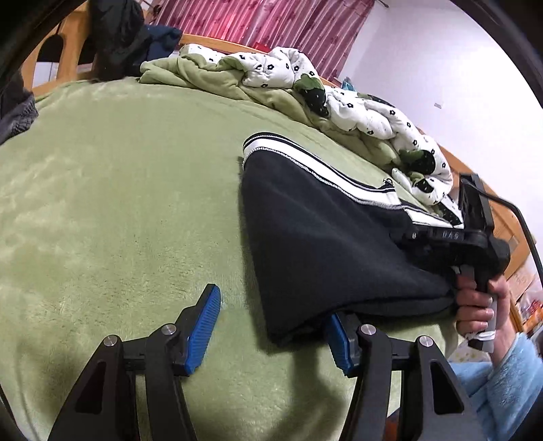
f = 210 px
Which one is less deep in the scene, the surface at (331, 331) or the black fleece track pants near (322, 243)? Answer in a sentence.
In the depth comparison of the surface at (331, 331) and the black fleece track pants near (322, 243), the closer one is the surface at (331, 331).
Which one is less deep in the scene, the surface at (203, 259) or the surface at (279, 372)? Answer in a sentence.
In the depth comparison of the surface at (203, 259) and the surface at (279, 372), the closer one is the surface at (279, 372).
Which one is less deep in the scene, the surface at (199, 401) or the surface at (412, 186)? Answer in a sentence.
In the depth comparison of the surface at (199, 401) and the surface at (412, 186), the closer one is the surface at (199, 401).
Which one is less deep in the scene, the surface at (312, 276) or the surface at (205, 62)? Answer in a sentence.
In the depth comparison of the surface at (312, 276) and the surface at (205, 62), the closer one is the surface at (312, 276).
